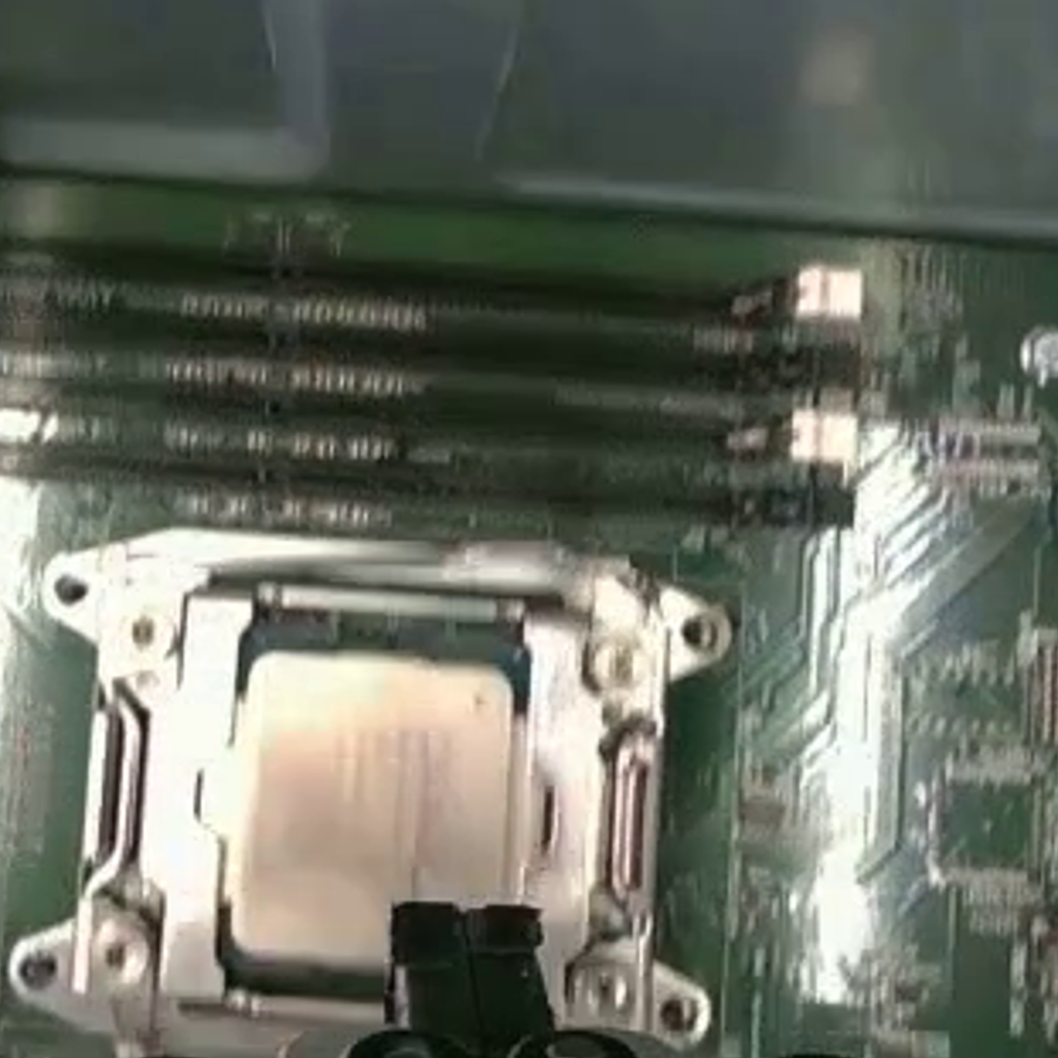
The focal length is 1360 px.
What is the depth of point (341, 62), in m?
0.161
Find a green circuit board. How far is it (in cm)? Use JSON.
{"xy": [978, 770], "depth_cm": 20.2}
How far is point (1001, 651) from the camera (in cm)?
20.4
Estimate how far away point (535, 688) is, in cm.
19.5
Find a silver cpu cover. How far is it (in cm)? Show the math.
Pixel: (352, 729)
Opposite edges: (94, 787), (658, 812)
Apparent span = sqrt((658 - 94)^2 + (812 - 787)^2) = 565 px
True span ≈ 8.2 cm
Distance from the camera = focal length * true span / apparent span = 1360 * 8.2 / 565 = 19.7 cm
